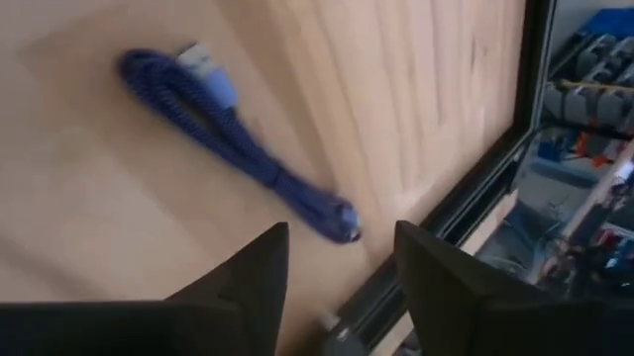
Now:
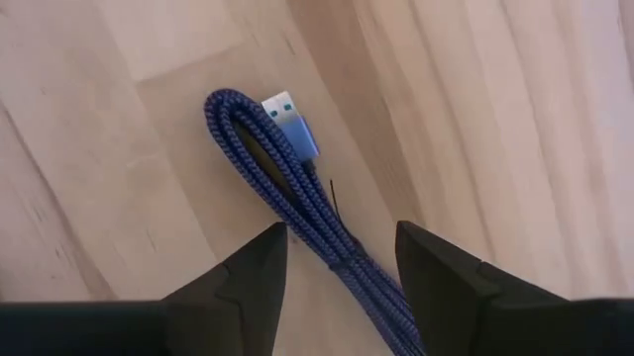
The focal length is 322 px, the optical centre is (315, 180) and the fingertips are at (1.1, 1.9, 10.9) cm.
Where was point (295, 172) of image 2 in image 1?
[227, 123]
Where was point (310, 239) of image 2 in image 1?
[246, 171]
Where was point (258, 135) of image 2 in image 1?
[195, 99]
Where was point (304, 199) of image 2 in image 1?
[237, 140]
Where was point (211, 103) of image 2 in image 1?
[140, 66]
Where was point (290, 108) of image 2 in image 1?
[209, 60]
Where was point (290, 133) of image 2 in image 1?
[212, 85]
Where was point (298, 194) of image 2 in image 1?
[231, 137]
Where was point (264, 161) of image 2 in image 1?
[202, 116]
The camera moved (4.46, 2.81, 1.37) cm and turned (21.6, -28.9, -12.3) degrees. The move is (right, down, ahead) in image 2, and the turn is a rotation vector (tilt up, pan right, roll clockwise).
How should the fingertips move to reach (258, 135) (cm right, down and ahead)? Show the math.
Same point in image 1: (195, 99)
Lens distortion: small
With the camera's turn undone = (195, 99) rotated by (-21.6, 28.9, 12.3) degrees = (370, 220)
Shift in x = 370 - 258 = 112 px
Pixels from centre = 370 - 315 = 55 px
Depth = (focal length * move right - pixels from centre * move ahead) / shift = (322 * 4.46 - 55 * 1.37) / 112 = (1436.12 - 75.35) / 112 = 1360.77 / 112 = 12.1 cm
Right of the camera = (x - centre x) * depth / focal length = (258 - 315) * 12.1 / 322 = -2.1 cm
Down from the camera = (y - centre y) * depth / focal length = (135 - 180) * 12.1 / 322 = -1.7 cm
From the fingertips = (right, down, depth) - fingertips = (-2.1, -1.7, 12.1) - (1.1, 1.9, 10.9) = (-3.2, -3.6, 1.2) cm
If I closed now, would that point be between the fingertips? no
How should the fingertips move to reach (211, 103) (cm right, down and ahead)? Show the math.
Same point in image 1: (140, 66)
Lens distortion: small
With the camera's turn undone = (140, 66) rotated by (-21.6, 28.9, 12.3) degrees = (333, 186)
Shift in x = 333 - 211 = 122 px
Pixels from centre = 333 - 315 = 18 px
Depth = (focal length * move right - pixels from centre * move ahead) / shift = (322 * 4.46 - 18 * 1.37) / 122 = (1436.12 - 24.66) / 122 = 1411.46 / 122 = 11.6 cm
Right of the camera = (x - centre x) * depth / focal length = (211 - 315) * 11.6 / 322 = -3.7 cm
Down from the camera = (y - centre y) * depth / focal length = (103 - 180) * 11.6 / 322 = -2.8 cm
From the fingertips = (right, down, depth) - fingertips = (-3.7, -2.8, 11.6) - (1.1, 1.9, 10.9) = (-4.8, -4.7, 0.7) cm
If I closed now, would that point be between the fingertips? no
